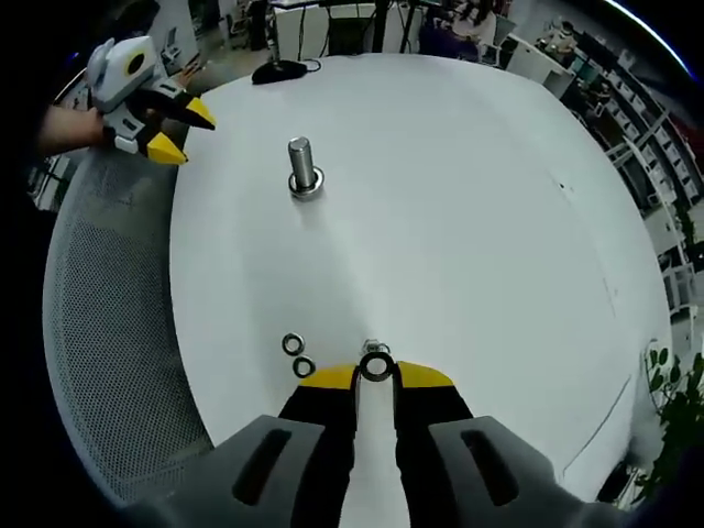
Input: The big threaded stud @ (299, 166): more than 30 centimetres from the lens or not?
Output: No.
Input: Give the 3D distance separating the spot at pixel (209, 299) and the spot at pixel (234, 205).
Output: Around 10.7 centimetres.
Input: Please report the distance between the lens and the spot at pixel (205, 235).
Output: Around 20.8 centimetres.
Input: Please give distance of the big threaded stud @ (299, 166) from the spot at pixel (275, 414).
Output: Around 22.0 centimetres.
